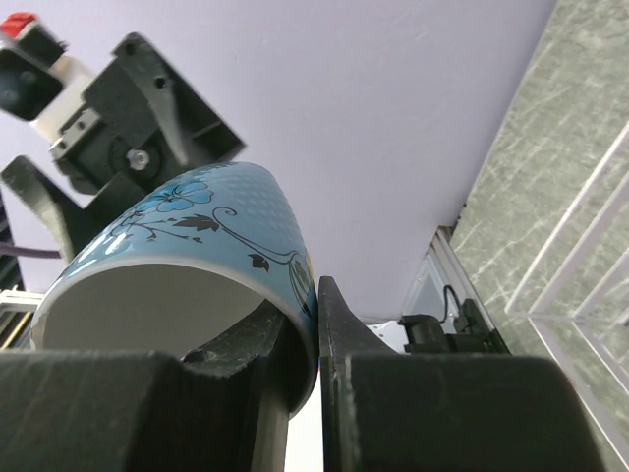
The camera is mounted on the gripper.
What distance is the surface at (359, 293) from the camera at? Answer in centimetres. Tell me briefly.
The surface at (359, 293) is at a depth of 93 cm.
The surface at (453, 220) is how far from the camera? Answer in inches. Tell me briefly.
The distance between the lens and the surface at (453, 220) is 32 in.
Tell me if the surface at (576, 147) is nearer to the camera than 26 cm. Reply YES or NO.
NO
